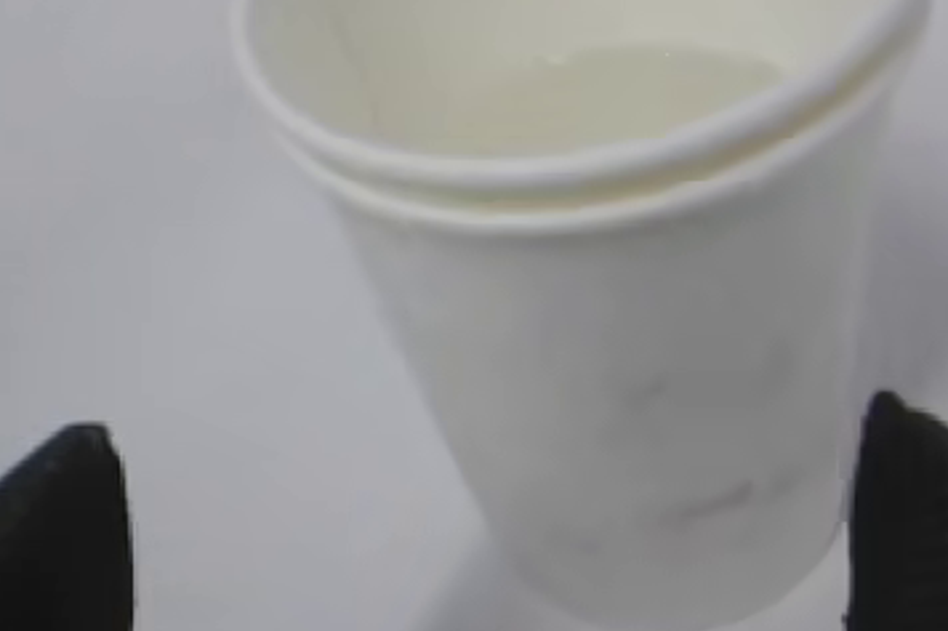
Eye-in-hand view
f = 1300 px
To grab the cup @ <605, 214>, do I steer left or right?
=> right
